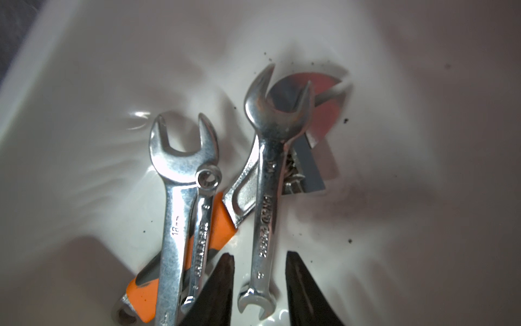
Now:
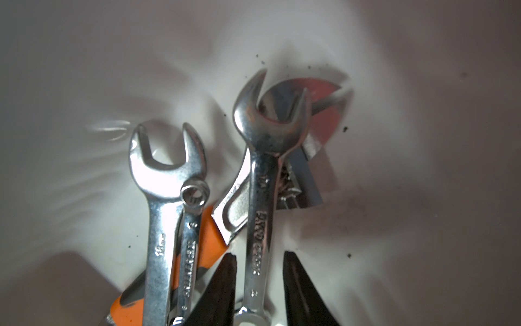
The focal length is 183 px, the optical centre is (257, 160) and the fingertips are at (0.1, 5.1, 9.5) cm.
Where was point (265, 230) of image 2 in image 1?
[271, 214]
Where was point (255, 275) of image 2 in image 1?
[262, 257]
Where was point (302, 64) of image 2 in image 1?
[305, 60]
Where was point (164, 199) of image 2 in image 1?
[180, 183]
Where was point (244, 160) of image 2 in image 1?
[252, 148]
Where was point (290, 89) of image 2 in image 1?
[296, 82]
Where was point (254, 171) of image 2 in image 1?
[263, 157]
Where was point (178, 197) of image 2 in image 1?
[193, 181]
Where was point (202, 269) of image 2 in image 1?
[212, 251]
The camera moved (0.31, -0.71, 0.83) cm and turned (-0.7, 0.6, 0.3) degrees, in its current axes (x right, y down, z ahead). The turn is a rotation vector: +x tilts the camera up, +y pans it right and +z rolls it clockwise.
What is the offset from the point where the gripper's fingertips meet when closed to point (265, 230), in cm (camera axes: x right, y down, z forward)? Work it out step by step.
Same point in image 1: (271, 214)
Lens distortion: small
Without the rotation = (271, 214) rotated by (0.7, -0.6, -0.3) degrees = (269, 211)
Shift in y = 211 - 230 = -19 px
Pixels from centre = 211 - 160 = 51 px
Depth = (focal length * move down - pixels from centre * move ahead) / shift = (183 * (-0.71) - 51 * 0.83) / (-19) = (-129.93 - 42.33) / (-19) = -172.26 / (-19) = 9.1 cm
Right of the camera ~ 0.4 cm
Down from the camera ~ 3.2 cm
From the fingertips = (right, down, depth) - fingertips = (0.4, 3.2, 9.1) - (0.1, 5.1, 9.5) = (0.3, -1.9, -0.4) cm
Would closing now pinch that exact spot? no
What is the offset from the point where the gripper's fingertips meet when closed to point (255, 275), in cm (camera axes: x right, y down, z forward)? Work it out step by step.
Same point in image 1: (262, 257)
Lens distortion: small
Without the rotation = (262, 257) rotated by (0.7, -0.6, -0.3) degrees = (261, 254)
Shift in y = 254 - 275 = -21 px
Pixels from centre = 254 - 160 = 94 px
Depth = (focal length * move down - pixels from centre * move ahead) / shift = (183 * (-0.71) - 94 * 0.83) / (-21) = (-129.93 - 78.02) / (-21) = -207.95 / (-21) = 9.9 cm
Right of the camera ~ -0.1 cm
Down from the camera ~ 5.8 cm
From the fingertips = (right, down, depth) - fingertips = (-0.1, 5.8, 9.9) - (0.1, 5.1, 9.5) = (-0.2, 0.7, 0.4) cm
Would closing now pinch that exact spot? yes
